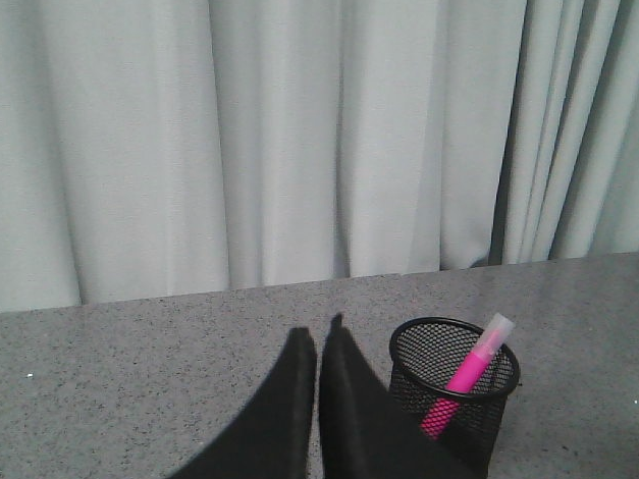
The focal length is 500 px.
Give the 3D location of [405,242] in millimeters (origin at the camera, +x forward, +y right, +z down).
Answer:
(638, 109, 3)

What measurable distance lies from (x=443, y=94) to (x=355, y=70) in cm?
10.3

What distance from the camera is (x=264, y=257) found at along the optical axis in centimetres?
60.2

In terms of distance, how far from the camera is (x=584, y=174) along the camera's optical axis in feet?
2.265

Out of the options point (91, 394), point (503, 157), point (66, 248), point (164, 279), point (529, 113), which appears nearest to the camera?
point (91, 394)

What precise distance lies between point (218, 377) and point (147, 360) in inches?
2.79

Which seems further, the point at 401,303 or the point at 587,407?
the point at 401,303

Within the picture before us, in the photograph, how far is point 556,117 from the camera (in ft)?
2.050

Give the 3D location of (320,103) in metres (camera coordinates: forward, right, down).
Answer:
(0.544, 0.001, -0.149)

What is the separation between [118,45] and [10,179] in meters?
0.160

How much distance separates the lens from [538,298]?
2.069 ft

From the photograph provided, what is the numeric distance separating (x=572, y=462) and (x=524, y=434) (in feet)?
0.125

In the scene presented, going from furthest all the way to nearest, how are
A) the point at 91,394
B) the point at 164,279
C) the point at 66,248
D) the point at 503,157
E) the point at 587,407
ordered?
the point at 503,157 → the point at 164,279 → the point at 66,248 → the point at 587,407 → the point at 91,394

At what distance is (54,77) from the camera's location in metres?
0.472

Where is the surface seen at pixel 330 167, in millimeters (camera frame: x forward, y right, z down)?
(584, 13, -84)

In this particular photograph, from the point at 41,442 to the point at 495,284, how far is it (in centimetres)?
52.2

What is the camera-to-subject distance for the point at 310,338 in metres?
0.105

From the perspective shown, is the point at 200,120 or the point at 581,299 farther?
the point at 581,299

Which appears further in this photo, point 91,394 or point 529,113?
point 529,113

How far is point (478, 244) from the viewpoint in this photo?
72.6 cm

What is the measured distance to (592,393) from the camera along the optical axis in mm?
476

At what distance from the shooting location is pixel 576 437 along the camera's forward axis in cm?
42.6

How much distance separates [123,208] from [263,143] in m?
0.163
